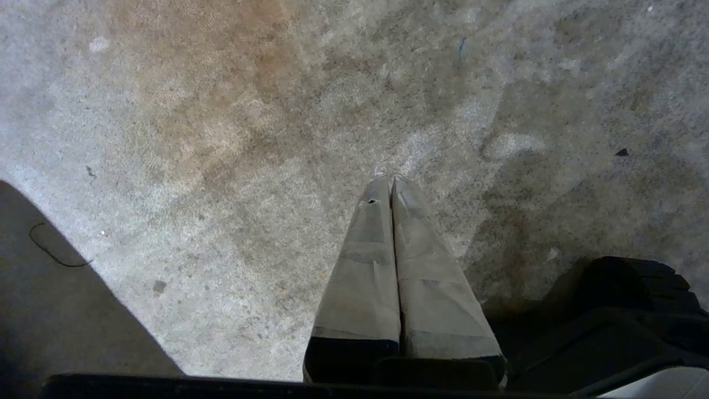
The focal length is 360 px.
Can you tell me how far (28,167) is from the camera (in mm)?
496

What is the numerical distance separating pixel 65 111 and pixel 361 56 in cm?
39.9

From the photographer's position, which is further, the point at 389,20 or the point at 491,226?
the point at 491,226

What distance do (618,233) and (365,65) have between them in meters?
0.401

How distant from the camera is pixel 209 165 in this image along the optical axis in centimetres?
48.1

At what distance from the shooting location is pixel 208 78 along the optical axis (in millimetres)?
452

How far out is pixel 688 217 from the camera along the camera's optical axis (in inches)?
18.39

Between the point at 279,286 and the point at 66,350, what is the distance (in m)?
0.375

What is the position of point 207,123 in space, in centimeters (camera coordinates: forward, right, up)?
(46.7, -19.2, 10.6)

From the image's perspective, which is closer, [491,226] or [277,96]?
[277,96]

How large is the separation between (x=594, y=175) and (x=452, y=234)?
0.637ft

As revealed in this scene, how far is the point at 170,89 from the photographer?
458 mm

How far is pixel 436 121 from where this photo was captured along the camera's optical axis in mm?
451

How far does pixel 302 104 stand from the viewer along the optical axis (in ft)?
1.489

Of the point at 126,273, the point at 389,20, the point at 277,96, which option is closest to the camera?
the point at 389,20

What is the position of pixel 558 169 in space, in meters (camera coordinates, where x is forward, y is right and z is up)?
(0.459, 0.262, 0.045)

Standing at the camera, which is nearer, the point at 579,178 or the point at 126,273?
the point at 579,178

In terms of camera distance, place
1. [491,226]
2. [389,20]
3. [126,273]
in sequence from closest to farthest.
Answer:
[389,20], [491,226], [126,273]

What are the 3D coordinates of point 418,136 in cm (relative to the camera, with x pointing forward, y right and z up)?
(45.7, 8.1, 8.7)

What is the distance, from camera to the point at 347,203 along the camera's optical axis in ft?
1.586

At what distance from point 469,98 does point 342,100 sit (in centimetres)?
15.8

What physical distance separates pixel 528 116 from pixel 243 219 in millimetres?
397

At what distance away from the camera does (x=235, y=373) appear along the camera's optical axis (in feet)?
1.859
